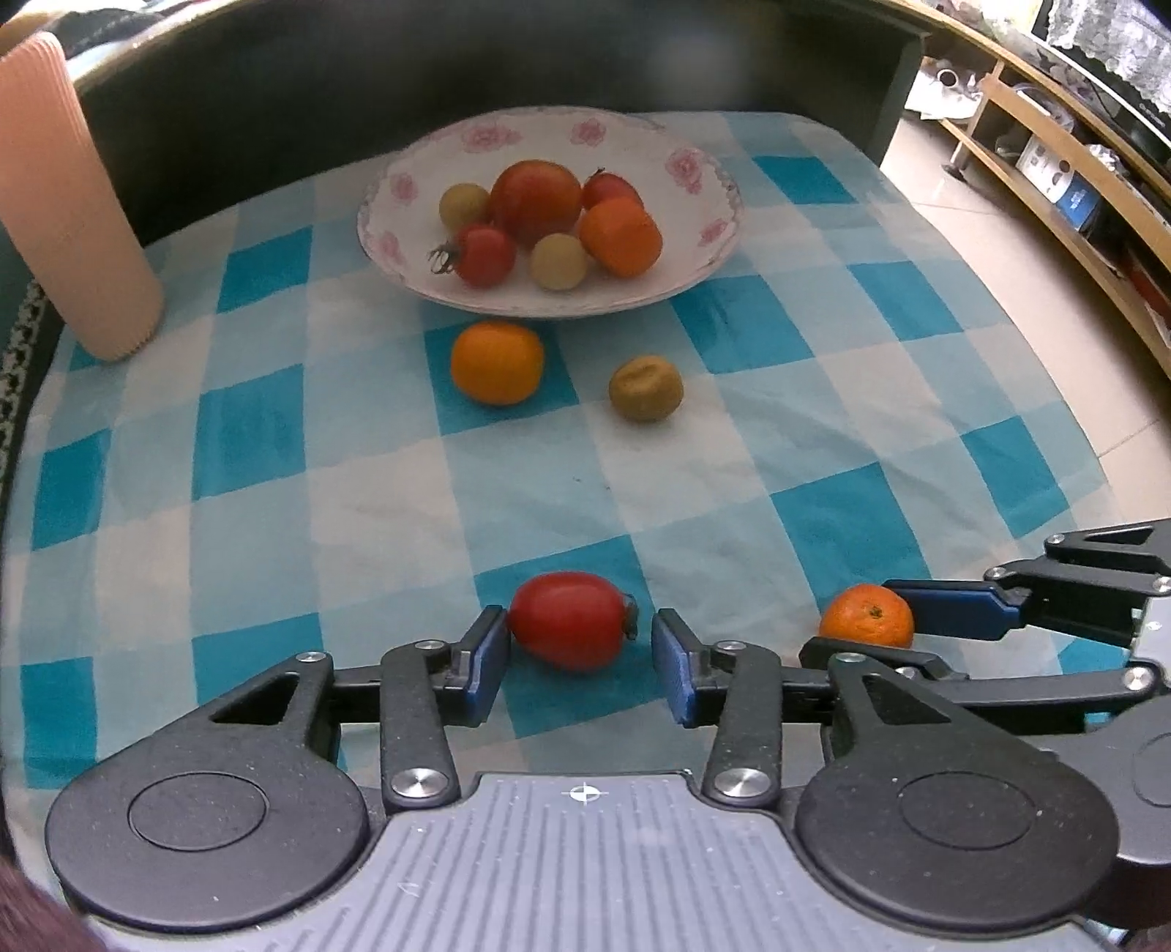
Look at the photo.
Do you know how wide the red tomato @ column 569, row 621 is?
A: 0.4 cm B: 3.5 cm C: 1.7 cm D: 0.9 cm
B: 3.5 cm
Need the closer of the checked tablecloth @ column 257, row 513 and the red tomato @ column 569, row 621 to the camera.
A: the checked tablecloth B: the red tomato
B: the red tomato
